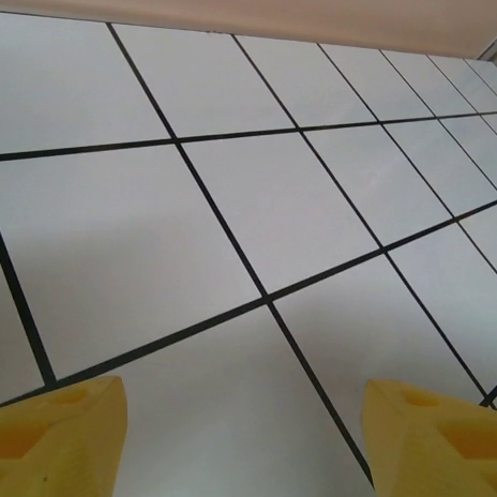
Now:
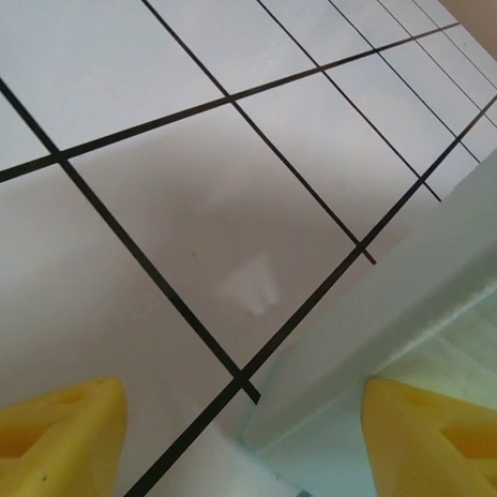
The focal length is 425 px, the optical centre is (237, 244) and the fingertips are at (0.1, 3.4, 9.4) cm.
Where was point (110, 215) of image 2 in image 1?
[301, 354]
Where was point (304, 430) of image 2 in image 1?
out of view
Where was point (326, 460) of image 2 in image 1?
out of view
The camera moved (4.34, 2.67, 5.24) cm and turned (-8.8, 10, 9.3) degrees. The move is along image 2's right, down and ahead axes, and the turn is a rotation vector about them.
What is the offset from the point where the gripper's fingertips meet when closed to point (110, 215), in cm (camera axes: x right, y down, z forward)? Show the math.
In image 1: (301, 354)
Lens distortion: small
Corrected for the turn = (301, 354) rotated by (8.8, -10, -9.3) degrees = (237, 280)
Disparity in x = 237 - 110 = 127 px
Pixels from centre = 237 - 237 = 0 px
Depth = (focal length * move right - pixels from centre * move ahead) / disparity = (425 * 4.34 - 0 * 5.24) / 127 = (1844.5 - 0) / 127 = 1844.5 / 127 = 14.5 cm
Right of the camera = (x - centre x) * depth / focal length = (110 - 237) * 14.5 / 425 = -4.3 cm
Down from the camera = (y - centre y) * depth / focal length = (215 - 244) * 14.5 / 425 = -1.0 cm
From the fingertips = (right, down, depth) - fingertips = (-4.3, -1.0, 14.5) - (0.1, 3.4, 9.4) = (-4.4, -4.4, 5.1) cm
Would closing now pinch that exact spot? no
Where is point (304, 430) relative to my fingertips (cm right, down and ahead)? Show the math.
In image 1: out of view, so can't triangulate
Depth ~ 10.6 cm
Right of the camera = (x - centre x) * depth / focal length = (304 - 237) * 10.6 / 425 = 1.7 cm
Down from the camera = (y - centre y) * depth / focal length = (430 - 244) * 10.6 / 425 = 4.6 cm
From the fingertips = (right, down, depth) - fingertips = (1.7, 4.6, 10.6) - (0.1, 3.4, 9.4) = (1.6, 1.2, 1.2) cm
Would closing now pinch that exact spot? maybe
